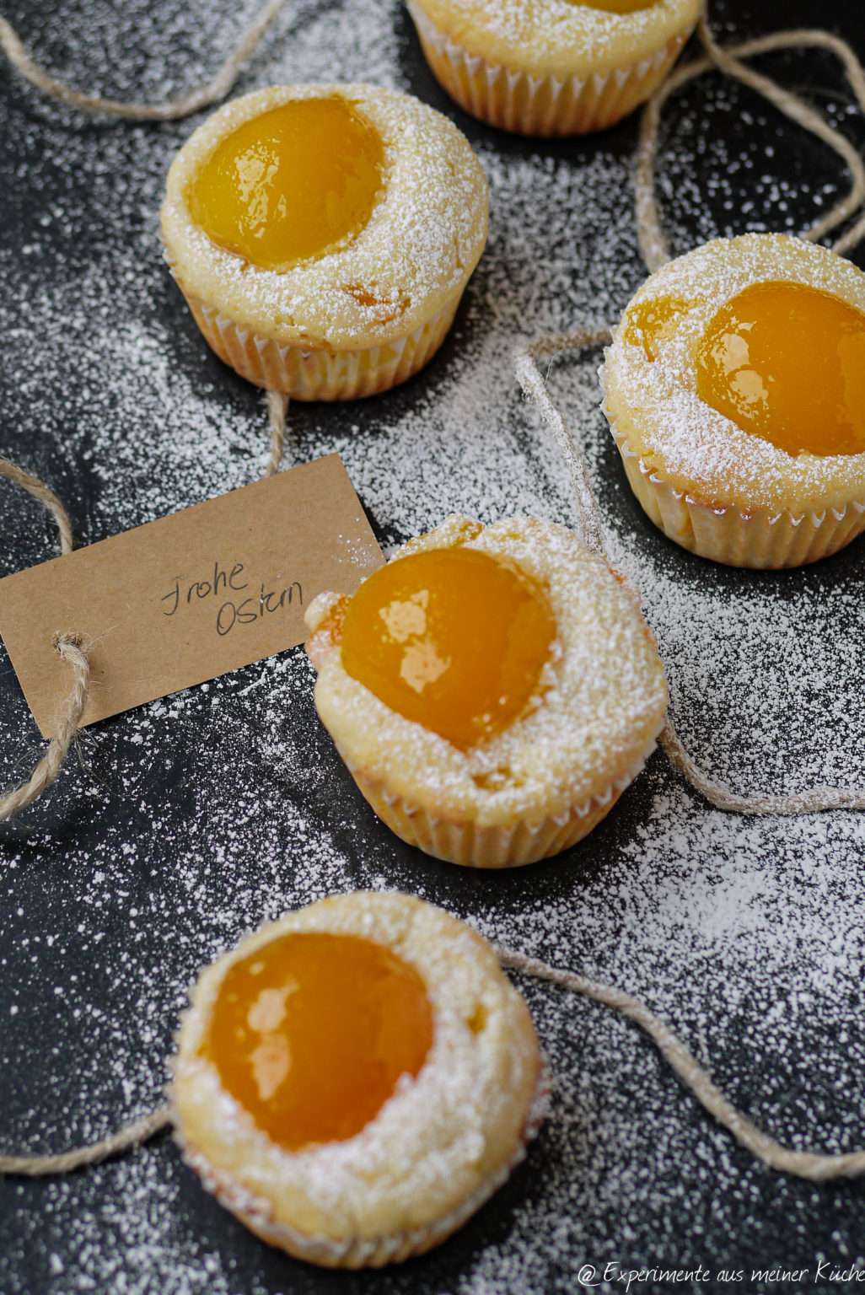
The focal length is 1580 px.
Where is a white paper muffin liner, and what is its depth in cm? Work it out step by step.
Position in the image: (360, 1244)
Opposite edges: (241, 1222), (523, 1157)
Size in the image = √((523 − 241)² + (1222 − 1157)²) = 289 px
Physical size ≈ 5.5 cm
Distance = focal length × physical size ÷ size in the image = 1580 × 5.5 ÷ 289 = 30.1 cm
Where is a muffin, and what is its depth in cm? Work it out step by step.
Position in the image: (357, 1080)
Opposite edges: (224, 1205), (491, 948)
Size in the image = √((491 − 224)² + (1205 − 948)²) = 371 px
Physical size ≈ 7.0 cm
Distance = focal length × physical size ÷ size in the image = 1580 × 7.0 ÷ 371 = 29.8 cm
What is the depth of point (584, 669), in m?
0.34
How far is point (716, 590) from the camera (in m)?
0.41
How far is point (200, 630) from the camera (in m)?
0.40
